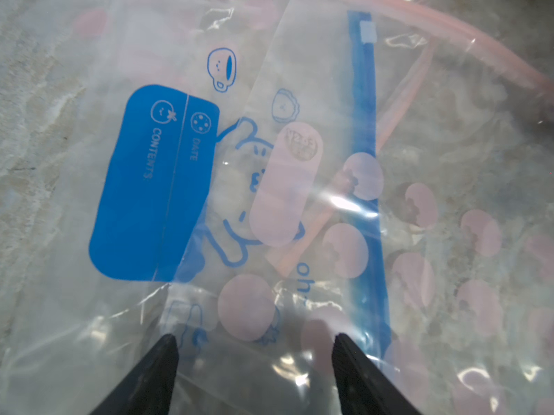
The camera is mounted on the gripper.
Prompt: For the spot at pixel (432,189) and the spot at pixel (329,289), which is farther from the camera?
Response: The spot at pixel (432,189)

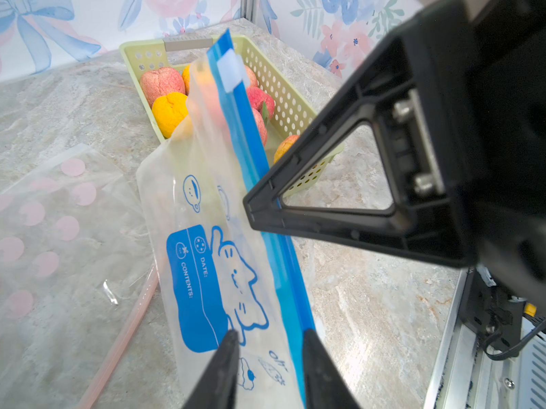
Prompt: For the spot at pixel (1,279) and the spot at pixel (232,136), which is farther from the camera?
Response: The spot at pixel (1,279)

